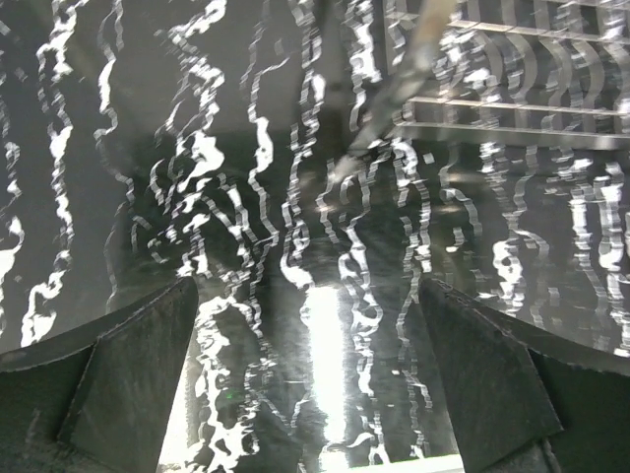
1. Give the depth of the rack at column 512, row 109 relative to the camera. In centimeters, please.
42.1 cm
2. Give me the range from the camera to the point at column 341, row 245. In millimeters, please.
367 mm
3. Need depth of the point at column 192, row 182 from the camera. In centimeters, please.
35.0 cm
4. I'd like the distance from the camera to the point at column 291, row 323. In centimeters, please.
34.9 cm
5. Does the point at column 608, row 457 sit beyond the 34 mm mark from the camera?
yep
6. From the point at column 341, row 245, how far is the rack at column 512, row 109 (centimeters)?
25.0 cm
